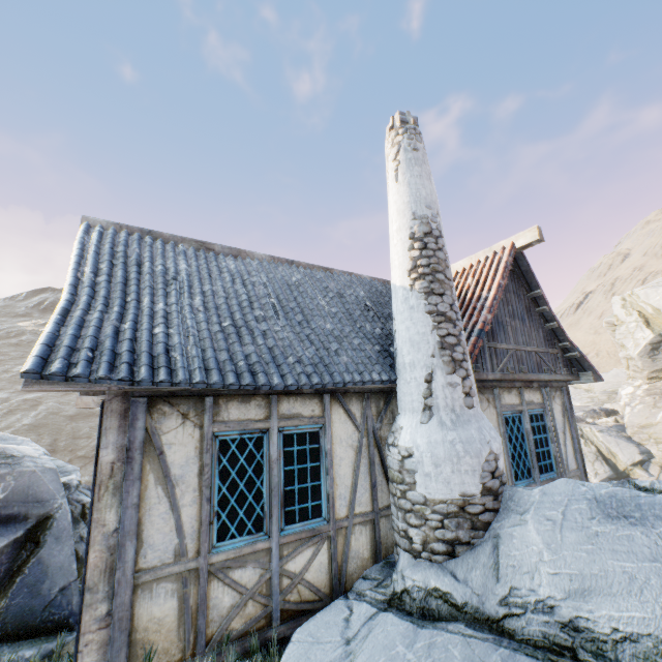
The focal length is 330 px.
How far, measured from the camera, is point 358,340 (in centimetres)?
596

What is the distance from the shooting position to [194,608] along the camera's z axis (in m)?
3.62

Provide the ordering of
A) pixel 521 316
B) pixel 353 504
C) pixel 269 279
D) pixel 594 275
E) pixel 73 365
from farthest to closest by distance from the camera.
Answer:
pixel 594 275, pixel 521 316, pixel 269 279, pixel 353 504, pixel 73 365

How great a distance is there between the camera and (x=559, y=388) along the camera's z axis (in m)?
7.64

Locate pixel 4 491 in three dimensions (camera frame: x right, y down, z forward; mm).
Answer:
(-4321, 2130, 4383)

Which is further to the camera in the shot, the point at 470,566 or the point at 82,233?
the point at 82,233

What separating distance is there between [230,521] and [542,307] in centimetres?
744

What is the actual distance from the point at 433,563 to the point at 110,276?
580 centimetres

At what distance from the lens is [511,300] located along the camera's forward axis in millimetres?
7082

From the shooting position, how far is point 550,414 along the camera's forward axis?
718cm

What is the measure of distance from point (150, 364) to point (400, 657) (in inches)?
148

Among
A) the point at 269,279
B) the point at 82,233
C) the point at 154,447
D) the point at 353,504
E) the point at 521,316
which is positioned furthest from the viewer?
the point at 521,316

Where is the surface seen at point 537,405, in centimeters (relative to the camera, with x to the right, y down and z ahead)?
(432, 157, 693)

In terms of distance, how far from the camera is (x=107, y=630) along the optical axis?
3236mm

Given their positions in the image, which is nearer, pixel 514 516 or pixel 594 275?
pixel 514 516

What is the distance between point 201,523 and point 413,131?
7.01 m

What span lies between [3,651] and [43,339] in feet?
12.1

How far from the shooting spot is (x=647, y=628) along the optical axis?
9.18ft

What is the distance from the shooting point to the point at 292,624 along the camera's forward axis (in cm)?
406

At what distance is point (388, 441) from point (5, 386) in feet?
181

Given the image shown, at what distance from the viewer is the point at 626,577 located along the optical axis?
3.14 meters

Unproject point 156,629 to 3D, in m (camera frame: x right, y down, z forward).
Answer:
(-1.80, 3.08, 3.41)
